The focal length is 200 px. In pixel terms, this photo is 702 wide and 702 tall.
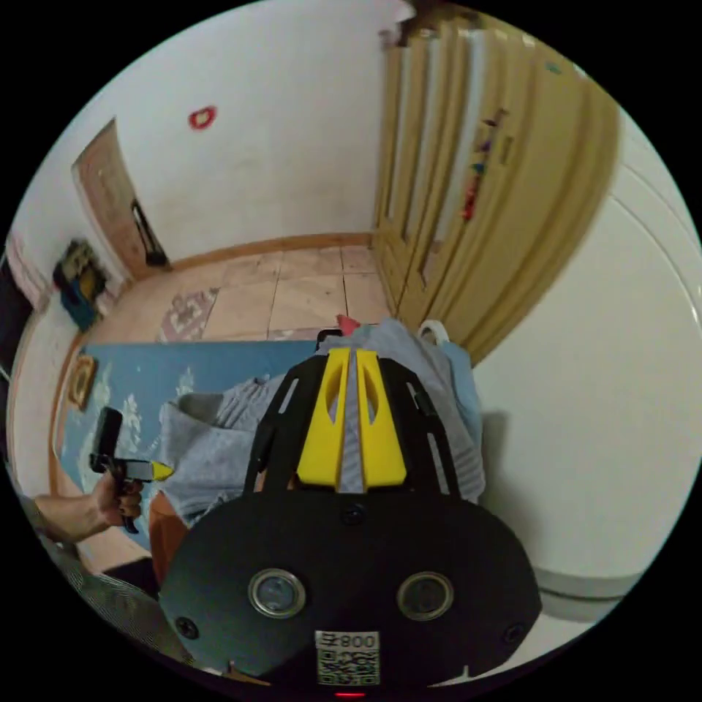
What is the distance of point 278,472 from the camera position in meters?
0.059

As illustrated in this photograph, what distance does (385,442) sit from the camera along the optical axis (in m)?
0.072

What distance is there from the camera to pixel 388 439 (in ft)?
0.238

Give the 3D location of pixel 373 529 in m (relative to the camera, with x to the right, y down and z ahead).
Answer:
(0.006, 0.044, 0.041)

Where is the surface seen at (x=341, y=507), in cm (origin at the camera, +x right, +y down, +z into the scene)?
(-0.2, 4.0, 4.6)

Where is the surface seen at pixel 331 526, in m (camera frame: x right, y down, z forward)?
(-0.005, 0.043, 0.042)

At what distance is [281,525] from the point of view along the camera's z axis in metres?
0.041

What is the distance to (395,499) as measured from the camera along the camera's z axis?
49 mm

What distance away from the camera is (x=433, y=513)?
0.144 feet

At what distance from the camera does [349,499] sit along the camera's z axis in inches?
1.92

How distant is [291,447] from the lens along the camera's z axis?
0.220ft

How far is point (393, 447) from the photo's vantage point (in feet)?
0.229
